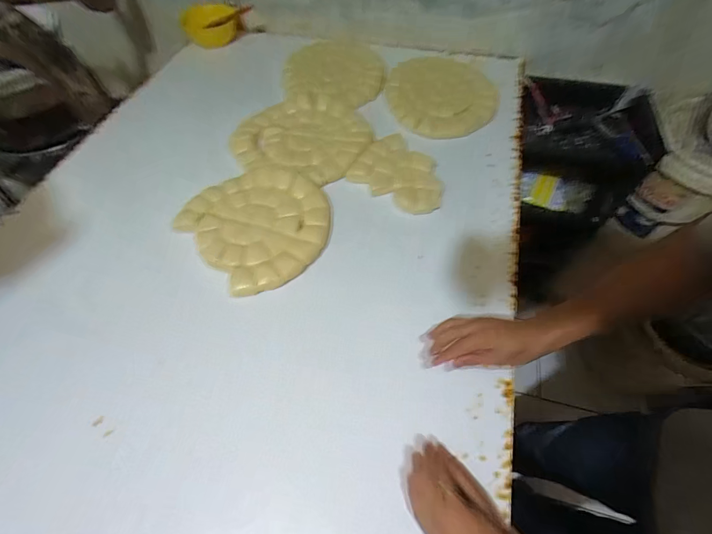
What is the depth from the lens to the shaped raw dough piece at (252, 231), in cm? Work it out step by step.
Opposite edges: (209, 266), (310, 180)
Real size across the view ≈ 24.6 cm
Apparent size = √((310 - 209)² + (266 - 180)²) = 133 px
Focal length ≈ 340 px
Depth = focal length × real size / apparent size = 340 × 24.6 / 133 = 62.9 cm
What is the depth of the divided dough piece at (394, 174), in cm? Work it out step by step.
Opposite edges: (357, 158), (439, 207)
Real size across the view ≈ 19.5 cm
Apparent size = √((439 - 357)² + (207 - 158)²) = 96 px
Depth = focal length × real size / apparent size = 340 × 19.5 / 96 = 69.1 cm
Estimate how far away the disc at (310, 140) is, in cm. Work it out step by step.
Opposite edges: (240, 123), (363, 151)
Real size across the view ≈ 28.1 cm
Apparent size = √((363 - 240)² + (151 - 123)²) = 126 px
Depth = focal length × real size / apparent size = 340 × 28.1 / 126 = 75.8 cm
